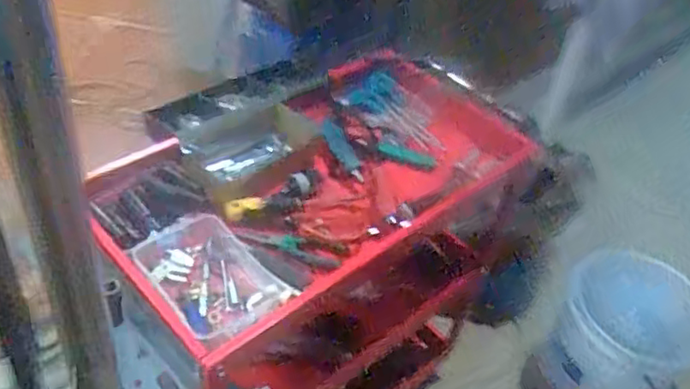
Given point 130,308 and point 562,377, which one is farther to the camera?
point 562,377

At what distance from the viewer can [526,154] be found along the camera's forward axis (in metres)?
1.045

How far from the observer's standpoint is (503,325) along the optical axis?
1.612 meters

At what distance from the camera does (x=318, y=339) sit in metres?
1.082

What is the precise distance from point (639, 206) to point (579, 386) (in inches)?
33.46

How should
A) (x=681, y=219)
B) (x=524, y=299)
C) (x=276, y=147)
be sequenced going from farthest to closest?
(x=681, y=219), (x=524, y=299), (x=276, y=147)

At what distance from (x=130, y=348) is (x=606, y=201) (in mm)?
1709

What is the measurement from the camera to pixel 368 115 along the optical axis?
1107 millimetres

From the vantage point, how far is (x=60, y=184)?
0.489 meters

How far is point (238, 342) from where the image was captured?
72.4 cm

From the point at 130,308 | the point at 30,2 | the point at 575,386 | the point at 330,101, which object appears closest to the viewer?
the point at 30,2

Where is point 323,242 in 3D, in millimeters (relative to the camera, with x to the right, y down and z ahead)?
(-31, 67, 913)

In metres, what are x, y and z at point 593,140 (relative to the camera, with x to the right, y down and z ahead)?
(0.807, -0.176, 2.094)

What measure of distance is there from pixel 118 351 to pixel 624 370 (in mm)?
1138

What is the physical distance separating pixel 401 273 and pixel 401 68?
0.387 metres

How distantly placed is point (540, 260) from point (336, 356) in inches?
30.18

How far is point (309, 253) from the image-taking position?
35.69 inches

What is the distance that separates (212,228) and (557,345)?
1001 mm

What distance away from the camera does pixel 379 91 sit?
1.185 metres

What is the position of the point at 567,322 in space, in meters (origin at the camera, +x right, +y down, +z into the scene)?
(0.531, 0.306, 1.541)

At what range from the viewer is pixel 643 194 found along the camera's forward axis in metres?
2.088

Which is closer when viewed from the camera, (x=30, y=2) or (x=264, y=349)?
(x=30, y=2)

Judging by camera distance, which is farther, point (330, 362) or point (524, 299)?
point (524, 299)
